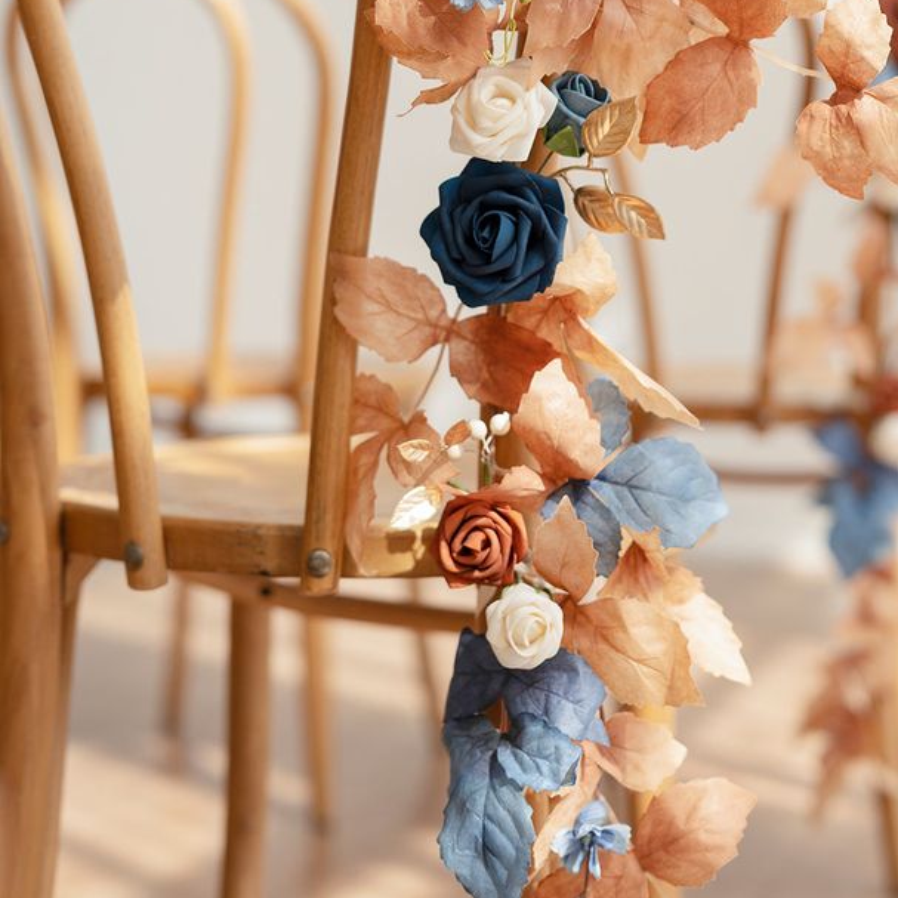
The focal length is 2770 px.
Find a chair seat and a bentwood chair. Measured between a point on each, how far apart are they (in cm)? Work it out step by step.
Chair seat: at (227, 512), depth ≈ 150.7 cm
Bentwood chair: at (804, 404), depth ≈ 220.8 cm
Offset in the image plane ≈ 37.9 cm
Depth offset = 220.8 - 150.7 = 70.1 cm
Straight-line distance = sqrt(offset in the image plane^2 + depth offset^2) = sqrt(37.9^2 + 70.1^2) = 79.7 cm
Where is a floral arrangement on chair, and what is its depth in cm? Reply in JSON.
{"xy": [539, 108], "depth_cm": 131.9}
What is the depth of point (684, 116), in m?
1.327
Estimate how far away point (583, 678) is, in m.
1.352
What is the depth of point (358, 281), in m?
1.365
